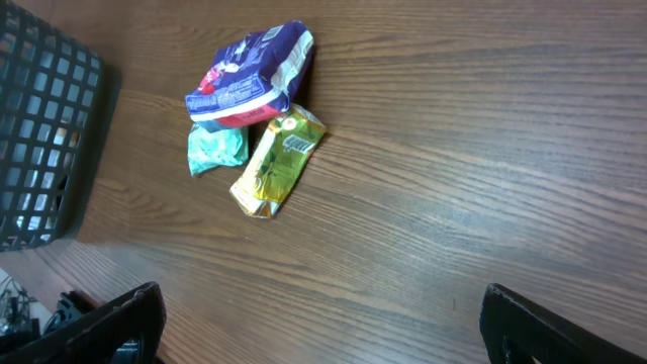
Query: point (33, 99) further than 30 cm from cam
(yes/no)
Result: yes
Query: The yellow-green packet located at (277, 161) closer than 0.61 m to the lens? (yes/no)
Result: yes
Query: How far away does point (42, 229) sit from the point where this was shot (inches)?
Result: 21.2
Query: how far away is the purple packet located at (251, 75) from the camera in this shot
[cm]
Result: 32.6
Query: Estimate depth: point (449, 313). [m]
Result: 0.311
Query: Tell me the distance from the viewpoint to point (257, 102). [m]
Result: 0.334
